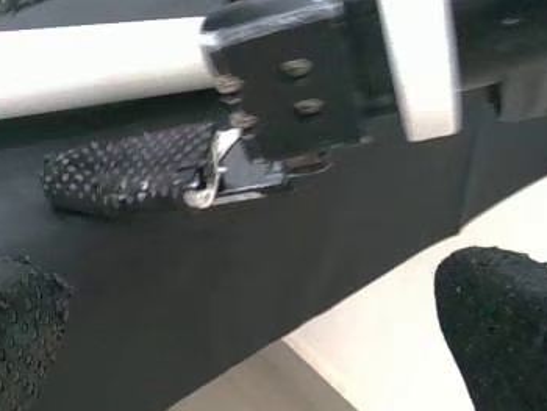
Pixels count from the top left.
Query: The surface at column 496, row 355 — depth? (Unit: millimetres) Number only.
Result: 90
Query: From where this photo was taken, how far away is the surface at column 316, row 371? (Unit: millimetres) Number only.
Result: 939
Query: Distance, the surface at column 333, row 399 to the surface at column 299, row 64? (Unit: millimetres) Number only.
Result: 840
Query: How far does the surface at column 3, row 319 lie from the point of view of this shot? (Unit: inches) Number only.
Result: 3
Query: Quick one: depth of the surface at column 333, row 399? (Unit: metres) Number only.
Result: 0.91
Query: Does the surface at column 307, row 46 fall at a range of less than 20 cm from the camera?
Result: yes
